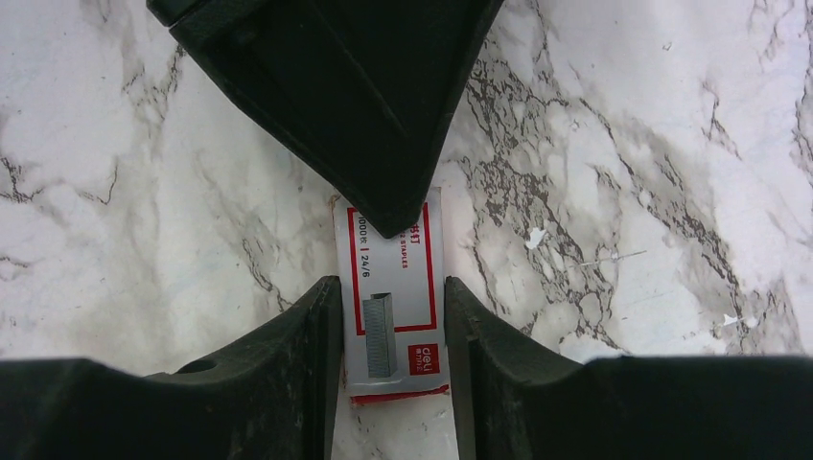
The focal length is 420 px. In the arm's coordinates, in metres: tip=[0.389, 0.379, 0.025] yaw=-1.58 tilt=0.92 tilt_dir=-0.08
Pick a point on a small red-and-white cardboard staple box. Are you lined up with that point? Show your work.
Small red-and-white cardboard staple box: at (391, 287)
Going straight down, the gripper lands at: (394, 285)
Gap right in the picture ≈ -0.001 m
Gap up in the picture ≈ 0.000 m
Picture right, in the arm's axes = (cos(yaw), sin(yaw)) = (cos(-1.58), sin(-1.58)) = (-0.009, -1.000)
Picture up, in the arm's axes = (-sin(yaw), cos(yaw)) = (1.000, -0.009)
Move = gap right × picture right + gap up × picture up = -0.001 × (-0.009, -1.000) + 0.000 × (1.000, -0.009) = (0.000, 0.001) m
New position = tip + move = (0.389, 0.379) + (0.000, 0.001) = (0.389, 0.380) m
Distance to move = √(0.000² + 0.001²) = 0.001 m
Lined up (within 0.02 m)? 0.001 < 0.02, so yes
